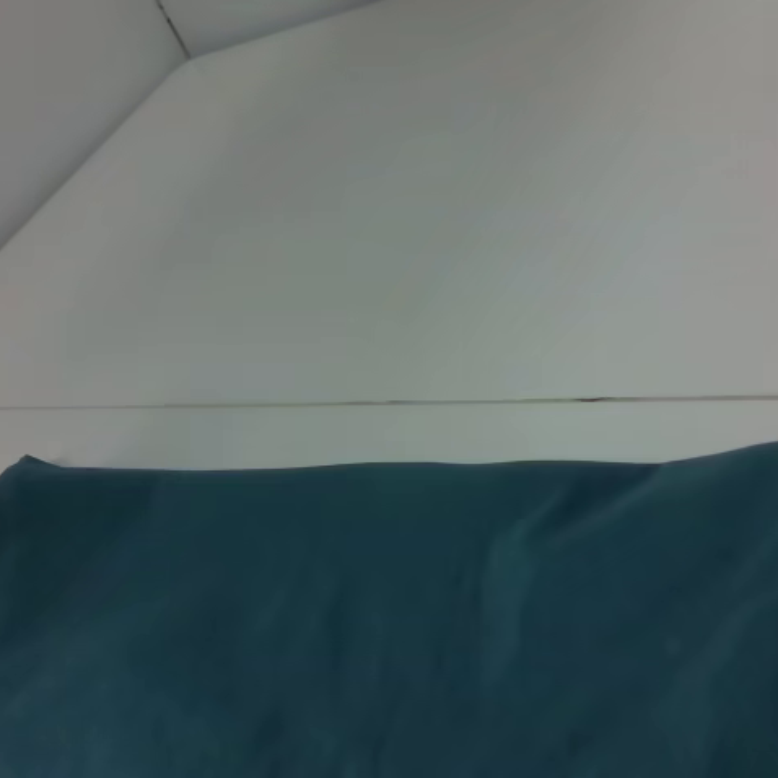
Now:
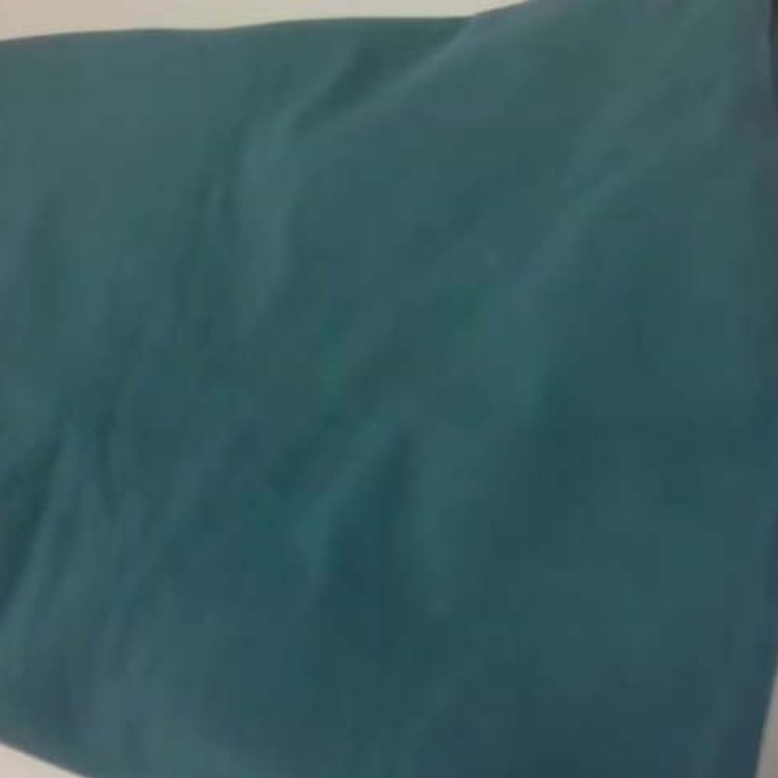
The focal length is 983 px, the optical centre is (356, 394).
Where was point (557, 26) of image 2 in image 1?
[729, 472]
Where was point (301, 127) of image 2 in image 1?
[532, 539]
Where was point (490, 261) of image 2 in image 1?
[680, 651]
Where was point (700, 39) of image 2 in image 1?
out of view
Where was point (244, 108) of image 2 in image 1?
[490, 523]
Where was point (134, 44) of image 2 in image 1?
[410, 474]
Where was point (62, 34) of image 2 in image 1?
[359, 466]
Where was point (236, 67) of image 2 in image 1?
[484, 493]
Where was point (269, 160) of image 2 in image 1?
[507, 563]
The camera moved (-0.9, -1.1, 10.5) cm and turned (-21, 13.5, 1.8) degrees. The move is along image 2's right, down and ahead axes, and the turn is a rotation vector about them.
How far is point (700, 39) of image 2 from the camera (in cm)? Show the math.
Match in image 1: out of view, so can't triangulate
Depth: about 28.1 cm
